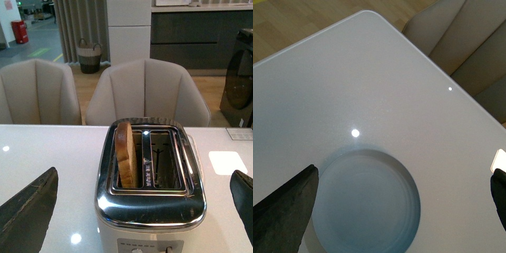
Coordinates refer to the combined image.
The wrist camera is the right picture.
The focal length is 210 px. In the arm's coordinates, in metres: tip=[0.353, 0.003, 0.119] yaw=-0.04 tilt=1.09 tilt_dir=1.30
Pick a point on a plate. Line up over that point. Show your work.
Plate: pixel (365, 202)
Where the gripper would land: (310, 224)
Error right in the picture ≈ 0.088 m
Error up in the picture ≈ 0.041 m
Picture right, in the arm's axes = (cos(yaw), sin(yaw)) = (cos(-0.04), sin(-0.04)) = (0.999, -0.040)
Picture up, in the arm's axes = (-sin(yaw), cos(yaw)) = (0.040, 0.999)
Move = error right * picture right + error up * picture up = 0.088 * (0.999, -0.040) + 0.041 * (0.040, 0.999) = (0.090, 0.037) m
Goal = tip + move = (0.353, 0.003) + (0.090, 0.037) = (0.443, 0.040) m
Distance to move = sqrt(0.090^2 + 0.037^2) = 0.097 m
Lined up before moving (within 0.02 m)? 0.097 >= 0.02, so no
